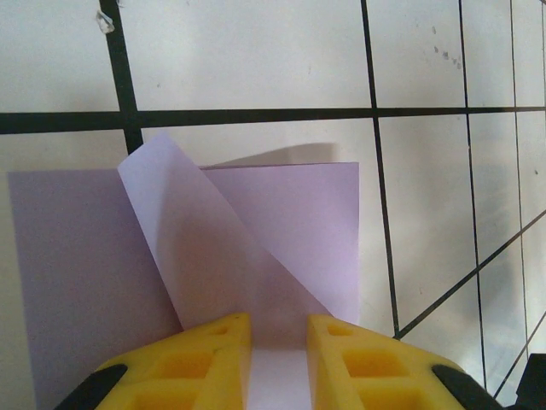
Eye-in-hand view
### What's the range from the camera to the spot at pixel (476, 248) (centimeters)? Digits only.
21.4

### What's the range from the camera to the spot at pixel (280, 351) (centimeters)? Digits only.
9.1

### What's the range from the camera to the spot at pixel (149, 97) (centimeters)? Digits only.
8.0

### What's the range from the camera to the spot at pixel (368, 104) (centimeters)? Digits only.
13.7

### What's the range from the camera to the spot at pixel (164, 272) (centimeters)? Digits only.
8.0

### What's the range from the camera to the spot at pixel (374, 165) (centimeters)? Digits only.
14.0

